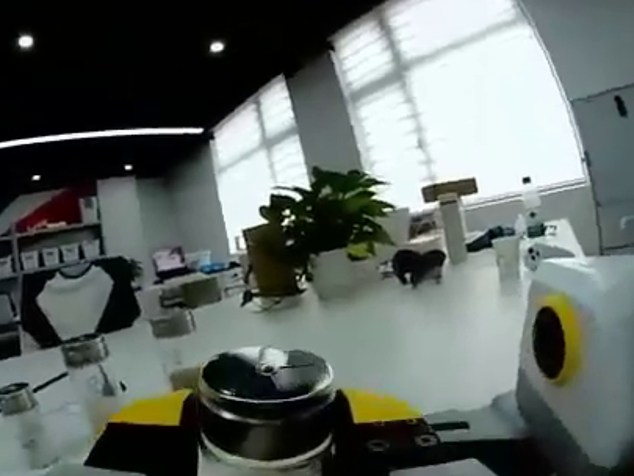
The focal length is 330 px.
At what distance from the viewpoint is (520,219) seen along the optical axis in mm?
1193

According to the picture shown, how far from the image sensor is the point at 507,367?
29.6 centimetres

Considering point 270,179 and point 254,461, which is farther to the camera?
point 270,179

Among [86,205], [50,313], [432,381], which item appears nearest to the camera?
[432,381]

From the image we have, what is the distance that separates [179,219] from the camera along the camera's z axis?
17.278 ft

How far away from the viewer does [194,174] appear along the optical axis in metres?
4.749

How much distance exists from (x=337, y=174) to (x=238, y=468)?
86.5 centimetres

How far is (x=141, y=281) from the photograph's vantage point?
9.480 feet

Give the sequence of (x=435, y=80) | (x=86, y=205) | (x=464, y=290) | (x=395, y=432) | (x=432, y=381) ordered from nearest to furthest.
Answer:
(x=395, y=432)
(x=432, y=381)
(x=464, y=290)
(x=435, y=80)
(x=86, y=205)

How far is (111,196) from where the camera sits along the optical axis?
445.2 centimetres

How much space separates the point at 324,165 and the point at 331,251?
219.8cm

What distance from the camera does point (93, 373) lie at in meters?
0.253

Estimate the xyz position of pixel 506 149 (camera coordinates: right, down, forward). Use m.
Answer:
(1.297, -0.591, 1.906)

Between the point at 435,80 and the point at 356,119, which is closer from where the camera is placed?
the point at 435,80

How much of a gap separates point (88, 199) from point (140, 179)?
100.7 cm

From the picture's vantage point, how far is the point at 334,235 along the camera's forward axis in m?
0.912

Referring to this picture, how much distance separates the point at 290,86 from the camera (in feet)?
10.160

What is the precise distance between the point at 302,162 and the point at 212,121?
1784 mm

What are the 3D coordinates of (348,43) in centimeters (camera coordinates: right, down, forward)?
(33.6, -174.0, 258.4)

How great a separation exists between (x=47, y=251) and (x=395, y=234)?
4605 mm

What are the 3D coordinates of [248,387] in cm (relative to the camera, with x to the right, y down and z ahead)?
(-2.0, 4.5, 9.0)

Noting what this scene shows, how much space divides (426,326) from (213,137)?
4383 mm

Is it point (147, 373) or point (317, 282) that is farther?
point (317, 282)
